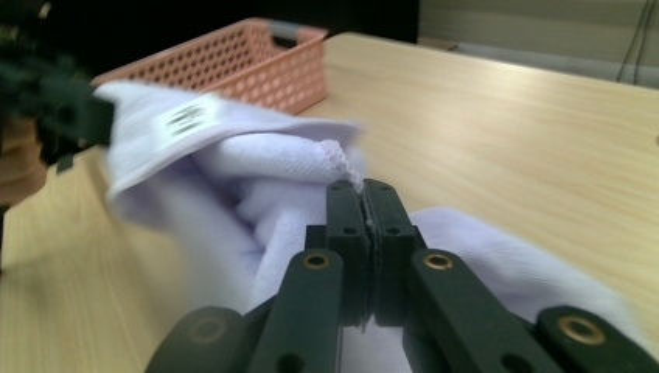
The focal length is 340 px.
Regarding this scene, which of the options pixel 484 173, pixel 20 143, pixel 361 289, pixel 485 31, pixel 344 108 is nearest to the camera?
pixel 361 289

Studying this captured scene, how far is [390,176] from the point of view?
0.320 m

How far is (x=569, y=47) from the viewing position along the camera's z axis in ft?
4.025

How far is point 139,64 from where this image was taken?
47.9cm

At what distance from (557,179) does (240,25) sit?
19.48 inches

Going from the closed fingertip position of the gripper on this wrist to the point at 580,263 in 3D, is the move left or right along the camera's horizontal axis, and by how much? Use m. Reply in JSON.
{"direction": "right", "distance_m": 0.156}

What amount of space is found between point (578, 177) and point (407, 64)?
0.991 ft

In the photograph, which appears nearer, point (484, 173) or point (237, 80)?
point (484, 173)

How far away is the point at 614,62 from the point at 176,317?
1.526 m

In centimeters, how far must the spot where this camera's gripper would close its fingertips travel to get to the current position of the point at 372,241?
3.0

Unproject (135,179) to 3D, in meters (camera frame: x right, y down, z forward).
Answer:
(-0.080, -0.003, 0.139)

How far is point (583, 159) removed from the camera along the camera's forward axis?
290mm

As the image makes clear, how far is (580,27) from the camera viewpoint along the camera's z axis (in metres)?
1.171

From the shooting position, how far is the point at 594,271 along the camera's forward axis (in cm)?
21.4

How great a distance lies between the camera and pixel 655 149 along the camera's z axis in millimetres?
283

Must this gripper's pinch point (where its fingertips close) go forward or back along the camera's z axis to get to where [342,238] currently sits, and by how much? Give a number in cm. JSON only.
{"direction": "back", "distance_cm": 3.6}

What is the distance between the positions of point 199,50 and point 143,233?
0.325 meters

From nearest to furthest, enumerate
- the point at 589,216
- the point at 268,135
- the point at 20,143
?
the point at 268,135, the point at 20,143, the point at 589,216

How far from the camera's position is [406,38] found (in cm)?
128.1

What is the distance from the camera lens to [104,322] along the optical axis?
0.831ft

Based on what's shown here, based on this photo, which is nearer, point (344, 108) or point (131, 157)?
point (131, 157)

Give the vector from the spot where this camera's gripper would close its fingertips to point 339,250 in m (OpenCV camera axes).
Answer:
(-0.006, 0.008, -0.036)

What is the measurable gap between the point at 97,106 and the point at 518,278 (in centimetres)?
24.0

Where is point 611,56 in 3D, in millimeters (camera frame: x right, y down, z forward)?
(974, -446, 1156)

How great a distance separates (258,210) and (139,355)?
17.4 centimetres

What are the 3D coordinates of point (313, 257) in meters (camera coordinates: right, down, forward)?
(-0.003, 0.015, 0.070)
